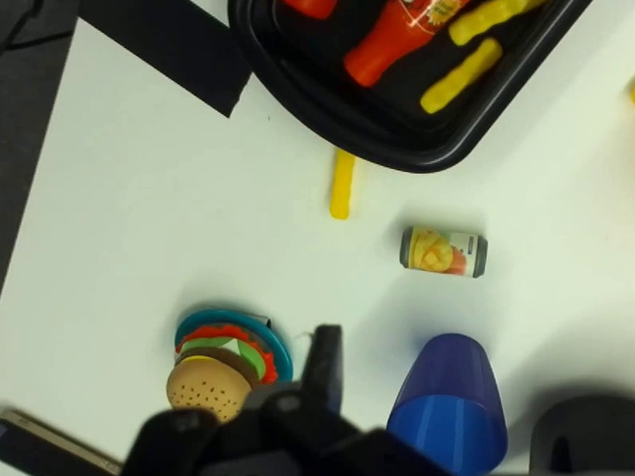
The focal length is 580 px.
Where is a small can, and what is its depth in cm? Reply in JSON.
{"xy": [444, 252], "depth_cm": 36.7}
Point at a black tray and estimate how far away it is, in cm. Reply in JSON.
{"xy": [373, 121], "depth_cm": 33.4}
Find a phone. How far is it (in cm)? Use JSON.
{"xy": [27, 446], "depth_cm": 55.7}
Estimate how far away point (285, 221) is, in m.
0.400
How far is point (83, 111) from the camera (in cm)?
38.1
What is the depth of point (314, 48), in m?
0.333
